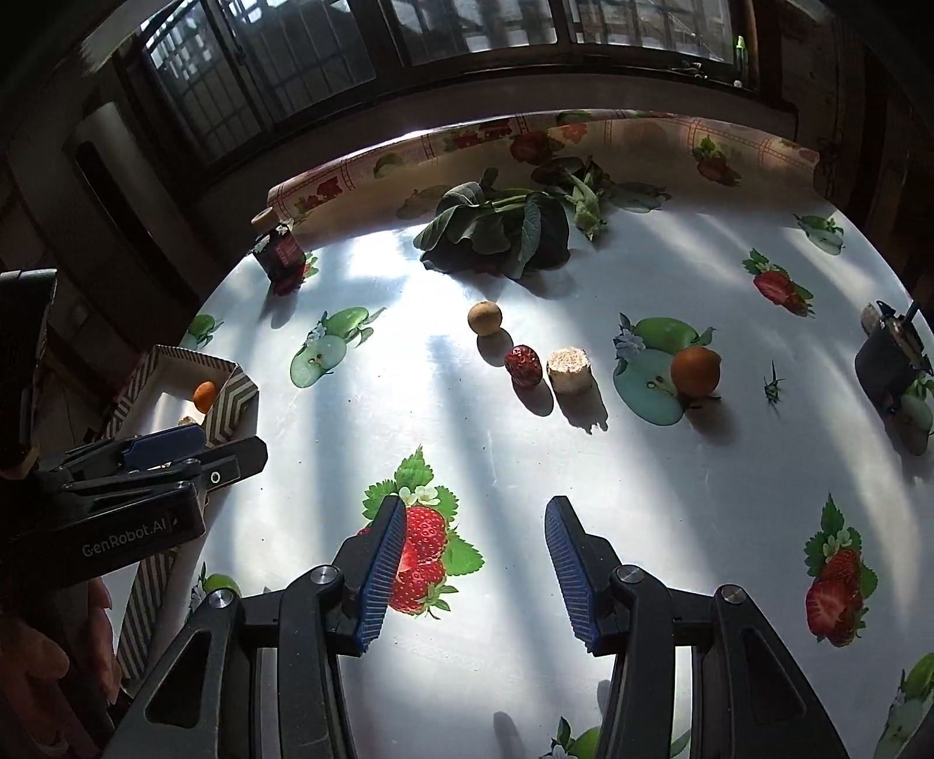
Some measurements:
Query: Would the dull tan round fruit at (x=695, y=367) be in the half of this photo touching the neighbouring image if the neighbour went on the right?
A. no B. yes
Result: B
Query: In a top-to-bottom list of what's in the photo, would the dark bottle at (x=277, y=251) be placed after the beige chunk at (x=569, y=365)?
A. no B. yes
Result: A
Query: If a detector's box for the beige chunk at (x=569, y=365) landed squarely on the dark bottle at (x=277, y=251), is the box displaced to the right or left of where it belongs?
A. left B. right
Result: A
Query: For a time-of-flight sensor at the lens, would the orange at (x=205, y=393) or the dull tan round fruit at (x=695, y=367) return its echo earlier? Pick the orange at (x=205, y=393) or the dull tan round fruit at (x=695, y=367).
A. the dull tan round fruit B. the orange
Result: A
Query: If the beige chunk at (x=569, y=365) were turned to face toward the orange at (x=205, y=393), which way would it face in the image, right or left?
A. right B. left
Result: B
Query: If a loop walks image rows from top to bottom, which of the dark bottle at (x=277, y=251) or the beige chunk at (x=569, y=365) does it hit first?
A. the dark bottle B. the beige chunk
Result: A
